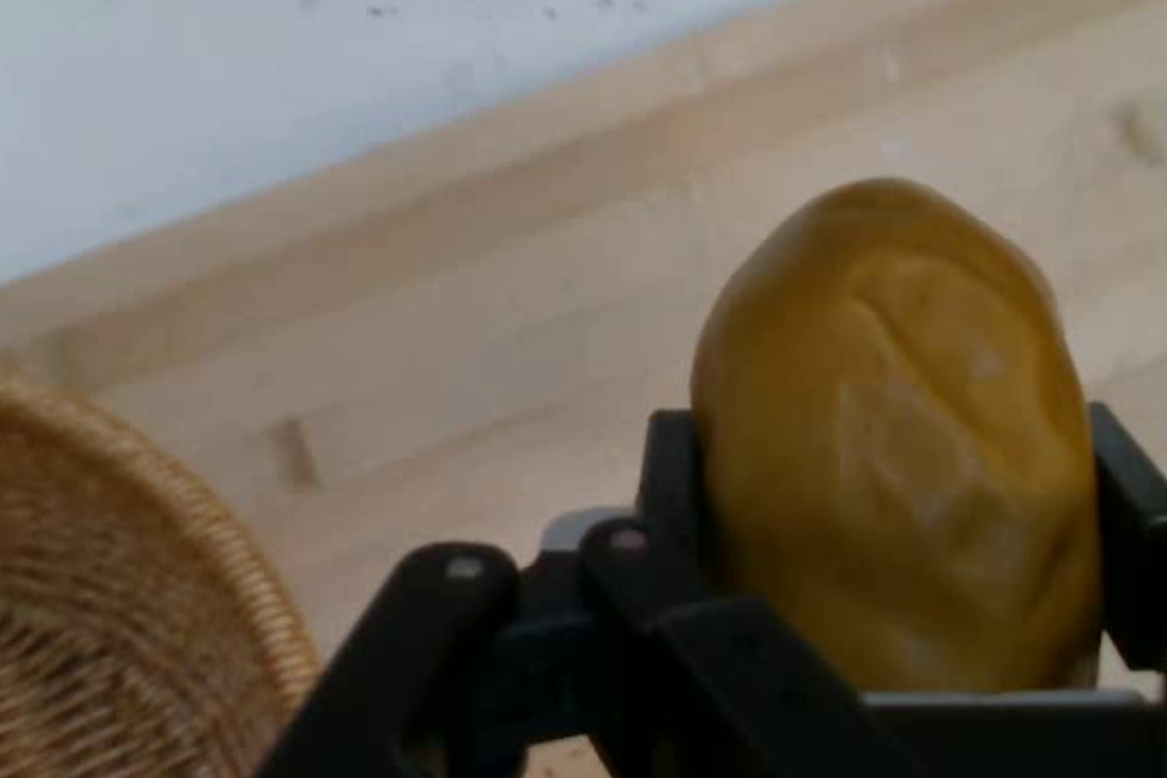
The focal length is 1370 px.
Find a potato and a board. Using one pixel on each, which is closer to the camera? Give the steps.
Potato: pixel (895, 433), depth ≈ 14.7 cm
Board: pixel (578, 285), depth ≈ 39.1 cm
Compare the depths: 14.7 < 39.1
Closer: potato
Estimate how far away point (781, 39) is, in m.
0.420
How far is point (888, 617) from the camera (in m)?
0.145
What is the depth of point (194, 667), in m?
0.336
